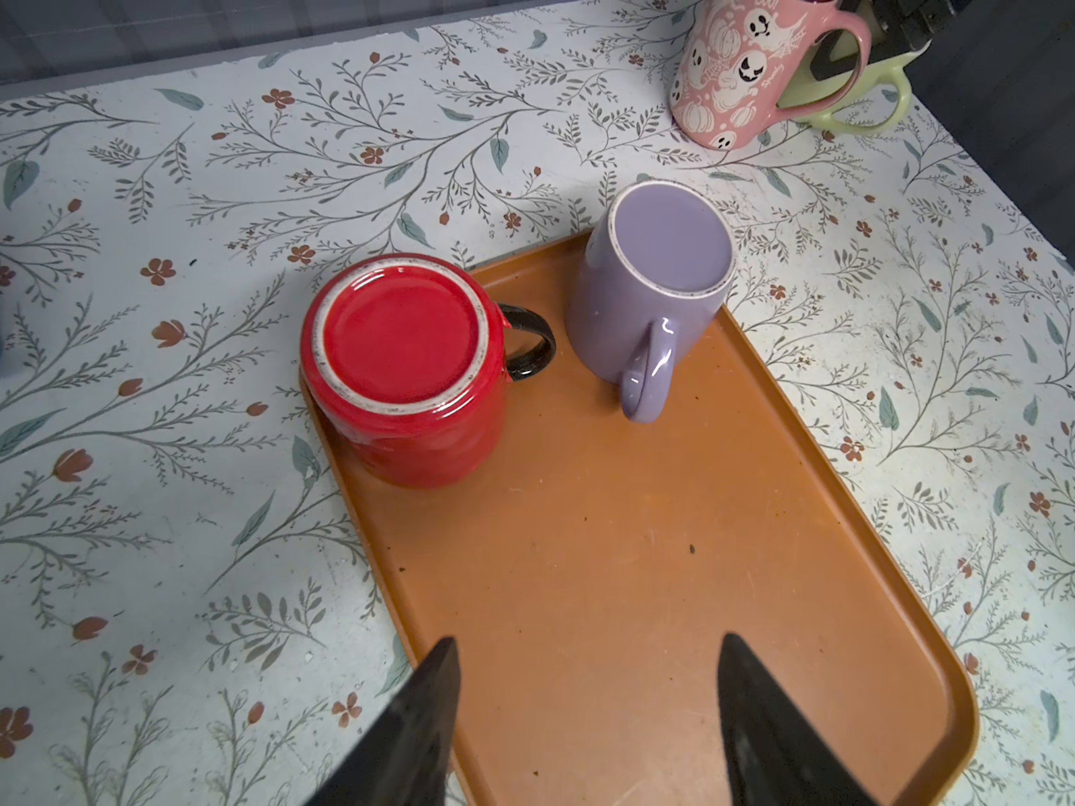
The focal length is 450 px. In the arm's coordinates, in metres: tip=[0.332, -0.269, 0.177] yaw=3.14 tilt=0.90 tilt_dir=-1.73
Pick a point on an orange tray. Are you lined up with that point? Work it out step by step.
Orange tray: at (620, 541)
Where the gripper would land if lowered vertically: (525, 637)
Error right in the image ~ 0.053 m
Error up in the image ~ 0.046 m
Image right, in the arm's axes = (cos(yaw), sin(yaw)) = (cos(3.14), sin(3.14)) = (-1.000, 0.002)
Image up, in the arm's axes = (-sin(yaw), cos(yaw)) = (-0.002, -1.000)
Move = error right * image right + error up * image up = 0.053 * (-1.000, 0.002) + 0.046 * (-0.002, -1.000) = (-0.053, -0.046) m
New position = tip + move = (0.332, -0.269) + (-0.053, -0.046) = (0.279, -0.315) m
Length of the move = sqrt((-0.053)**2 + (-0.046)**2) = 0.070 m
Lined up (within 0.02 m)? 0.070 >= 0.02, so no
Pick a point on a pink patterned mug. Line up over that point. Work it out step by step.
Pink patterned mug: at (750, 40)
Where the gripper would land if lowered vertically: (525, 637)
Error right in the image ~ 0.133 m
Error up in the image ~ 0.357 m
Image right, in the arm's axes = (cos(yaw), sin(yaw)) = (cos(3.14), sin(3.14)) = (-1.000, 0.002)
Image up, in the arm's axes = (-sin(yaw), cos(yaw)) = (-0.002, -1.000)
Move = error right * image right + error up * image up = 0.133 * (-1.000, 0.002) + 0.357 * (-0.002, -1.000) = (-0.134, -0.357) m
New position = tip + move = (0.332, -0.269) + (-0.134, -0.357) = (0.198, -0.626) m
Length of the move = sqrt((-0.134)**2 + (-0.357)**2) = 0.381 m
Lined up to begin with (within 0.02 m)? 0.381 >= 0.02, so no
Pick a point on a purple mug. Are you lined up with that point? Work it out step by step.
Purple mug: at (656, 270)
Where the gripper would land if lowered vertically: (525, 637)
Error right in the image ~ 0.052 m
Error up in the image ~ 0.160 m
Image right, in the arm's axes = (cos(yaw), sin(yaw)) = (cos(3.14), sin(3.14)) = (-1.000, 0.002)
Image up, in the arm's axes = (-sin(yaw), cos(yaw)) = (-0.002, -1.000)
Move = error right * image right + error up * image up = 0.052 * (-1.000, 0.002) + 0.160 * (-0.002, -1.000) = (-0.052, -0.160) m
New position = tip + move = (0.332, -0.269) + (-0.052, -0.160) = (0.280, -0.429) m
Length of the move = sqrt((-0.052)**2 + (-0.160)**2) = 0.168 m
Lined up (within 0.02 m)? 0.168 >= 0.02, so no
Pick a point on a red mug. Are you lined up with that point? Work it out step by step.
Red mug: at (406, 365)
Where the gripper would land if lowered vertically: (525, 637)
Error right in the image ~ -0.061 m
Error up in the image ~ 0.099 m
Image right, in the arm's axes = (cos(yaw), sin(yaw)) = (cos(3.14), sin(3.14)) = (-1.000, 0.002)
Image up, in the arm's axes = (-sin(yaw), cos(yaw)) = (-0.002, -1.000)
Move = error right * image right + error up * image up = -0.061 * (-1.000, 0.002) + 0.099 * (-0.002, -1.000) = (0.061, -0.099) m
New position = tip + move = (0.332, -0.269) + (0.061, -0.099) = (0.393, -0.368) m
Length of the move = sqrt(0.061**2 + (-0.099)**2) = 0.116 m
Lined up (within 0.02 m)? 0.116 >= 0.02, so no
